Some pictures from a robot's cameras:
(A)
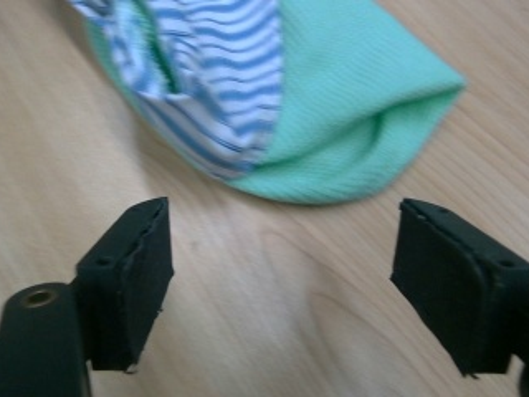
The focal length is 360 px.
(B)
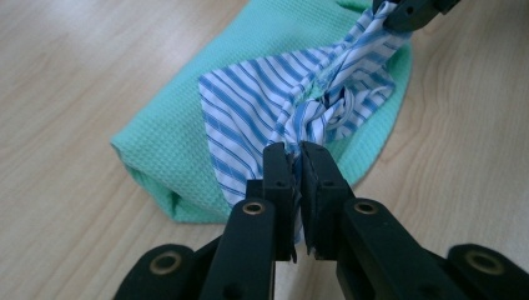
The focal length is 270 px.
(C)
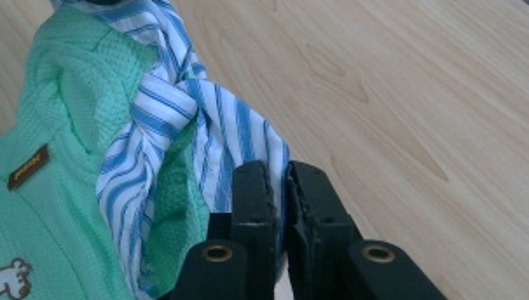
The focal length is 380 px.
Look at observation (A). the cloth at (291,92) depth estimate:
5.8 inches.
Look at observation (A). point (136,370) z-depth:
4.3 inches.
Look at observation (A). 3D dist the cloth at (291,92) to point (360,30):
1.7 inches.
